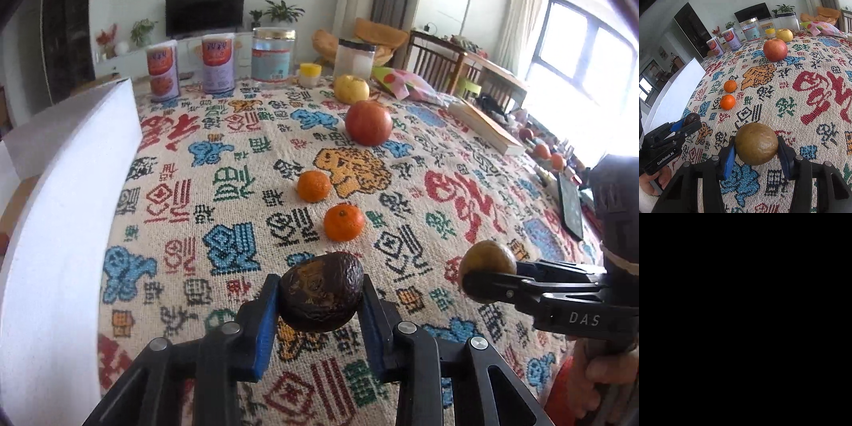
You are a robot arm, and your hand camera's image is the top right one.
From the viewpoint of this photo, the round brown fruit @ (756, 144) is 3.4 inches away.
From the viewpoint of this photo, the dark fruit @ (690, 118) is 7.2 inches away.
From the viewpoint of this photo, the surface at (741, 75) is 10.8 inches away.
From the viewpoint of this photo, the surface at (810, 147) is 4.0 inches away.
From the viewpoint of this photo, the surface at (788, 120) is 5.5 inches away.
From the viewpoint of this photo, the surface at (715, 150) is 6.6 inches away.
